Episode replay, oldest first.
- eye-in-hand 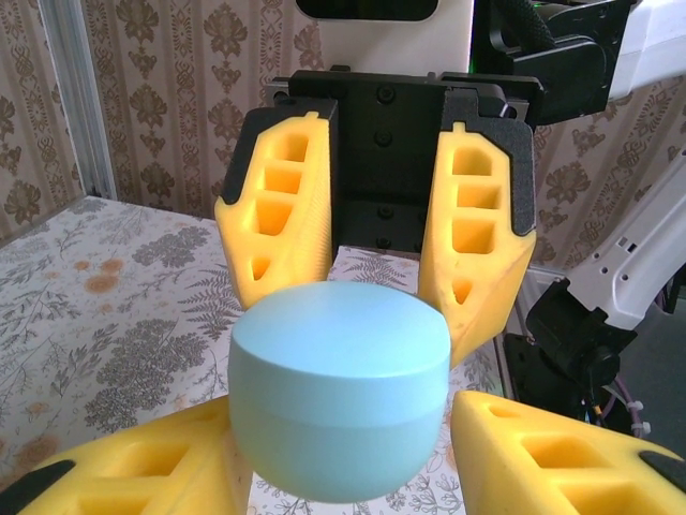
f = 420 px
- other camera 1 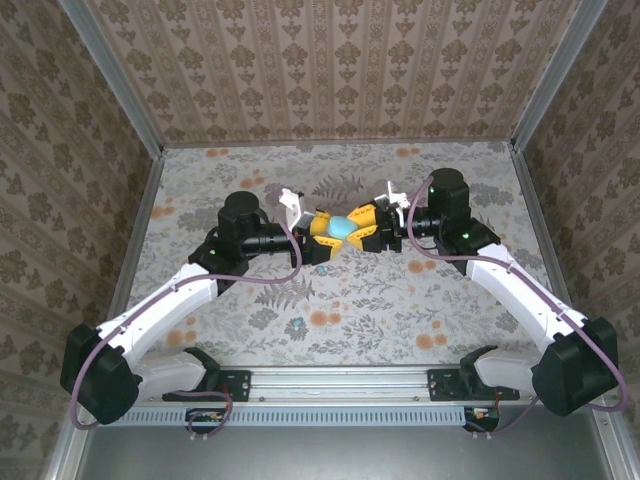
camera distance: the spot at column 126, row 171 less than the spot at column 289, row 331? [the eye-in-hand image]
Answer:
No
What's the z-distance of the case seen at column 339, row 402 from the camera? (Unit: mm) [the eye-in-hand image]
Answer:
57
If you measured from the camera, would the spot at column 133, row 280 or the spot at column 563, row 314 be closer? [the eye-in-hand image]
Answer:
spot at column 563, row 314
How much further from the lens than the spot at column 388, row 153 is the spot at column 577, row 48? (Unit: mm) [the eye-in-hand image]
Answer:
48
